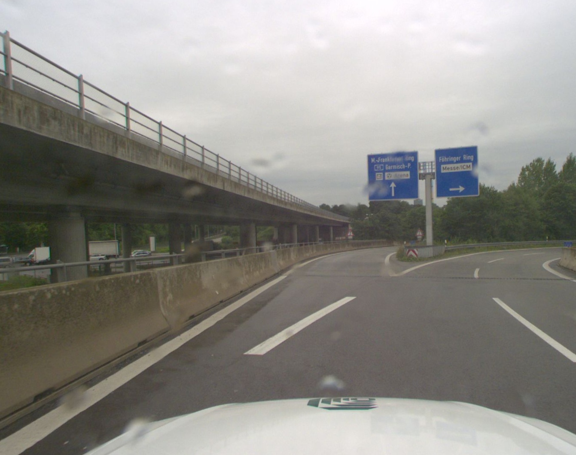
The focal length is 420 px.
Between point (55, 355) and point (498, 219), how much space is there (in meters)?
50.9

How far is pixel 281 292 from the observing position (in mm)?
12461

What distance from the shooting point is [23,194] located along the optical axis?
13994 mm

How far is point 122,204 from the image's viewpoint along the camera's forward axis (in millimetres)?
19846

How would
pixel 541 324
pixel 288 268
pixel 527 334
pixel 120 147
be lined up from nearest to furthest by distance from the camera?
pixel 527 334 → pixel 541 324 → pixel 120 147 → pixel 288 268

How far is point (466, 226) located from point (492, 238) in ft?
11.0

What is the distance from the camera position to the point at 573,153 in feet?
217

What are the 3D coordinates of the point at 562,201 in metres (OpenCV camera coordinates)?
(38.27, -3.51, 53.69)

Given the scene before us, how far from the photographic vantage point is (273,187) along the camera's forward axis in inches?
1513

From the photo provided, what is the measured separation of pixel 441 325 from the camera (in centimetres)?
704

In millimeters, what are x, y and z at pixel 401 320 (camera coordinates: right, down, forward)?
(2168, 1733, 7580)

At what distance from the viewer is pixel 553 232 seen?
54.3 metres

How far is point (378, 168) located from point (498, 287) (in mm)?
26892

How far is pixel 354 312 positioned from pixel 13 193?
36.5 ft

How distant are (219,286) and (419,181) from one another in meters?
30.1

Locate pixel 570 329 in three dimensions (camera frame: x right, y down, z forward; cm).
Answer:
(477, 169, 645)

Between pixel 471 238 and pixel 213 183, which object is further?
pixel 471 238

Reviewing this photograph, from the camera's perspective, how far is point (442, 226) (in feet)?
169

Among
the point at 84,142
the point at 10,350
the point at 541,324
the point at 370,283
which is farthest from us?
the point at 370,283

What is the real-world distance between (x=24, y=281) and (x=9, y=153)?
182 feet

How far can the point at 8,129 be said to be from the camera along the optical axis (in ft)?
28.5

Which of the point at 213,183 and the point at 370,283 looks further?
the point at 213,183

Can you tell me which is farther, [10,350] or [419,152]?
[419,152]
